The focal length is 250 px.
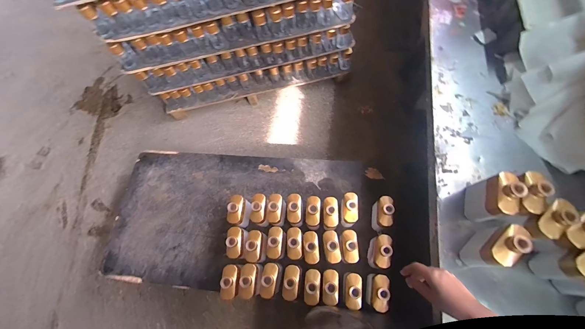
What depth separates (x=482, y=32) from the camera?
1.082m

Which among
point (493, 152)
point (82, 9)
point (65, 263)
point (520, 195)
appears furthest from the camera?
point (65, 263)

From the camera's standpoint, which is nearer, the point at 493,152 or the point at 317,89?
the point at 493,152

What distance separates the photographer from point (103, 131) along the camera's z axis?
183.2 centimetres

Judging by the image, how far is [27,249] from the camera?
149.6 centimetres

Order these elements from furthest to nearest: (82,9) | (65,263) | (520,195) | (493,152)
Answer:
1. (65,263)
2. (82,9)
3. (493,152)
4. (520,195)

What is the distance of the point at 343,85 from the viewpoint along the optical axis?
179.4cm

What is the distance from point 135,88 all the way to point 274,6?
1.388m

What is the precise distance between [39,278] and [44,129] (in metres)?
1.118

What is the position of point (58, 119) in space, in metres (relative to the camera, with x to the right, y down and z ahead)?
(-1.800, -0.349, 1.918)

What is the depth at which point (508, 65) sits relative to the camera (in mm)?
956

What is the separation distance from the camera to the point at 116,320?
4.215 ft

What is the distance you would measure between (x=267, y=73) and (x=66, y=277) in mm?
1697

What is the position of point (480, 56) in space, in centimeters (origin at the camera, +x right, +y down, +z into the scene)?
(78.4, -45.0, 104.3)

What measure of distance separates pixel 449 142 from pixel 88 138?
2227 mm

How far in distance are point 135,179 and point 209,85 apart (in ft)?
2.427

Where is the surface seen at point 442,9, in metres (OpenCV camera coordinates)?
(0.689, -0.711, 1.143)

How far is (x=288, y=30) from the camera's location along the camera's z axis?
1.358 metres

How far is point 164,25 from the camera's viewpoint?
1.161m

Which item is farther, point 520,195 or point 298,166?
point 298,166

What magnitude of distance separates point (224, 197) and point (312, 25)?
103.4 centimetres

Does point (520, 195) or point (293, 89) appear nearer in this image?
point (520, 195)

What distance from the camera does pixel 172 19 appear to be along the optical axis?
1.149 metres
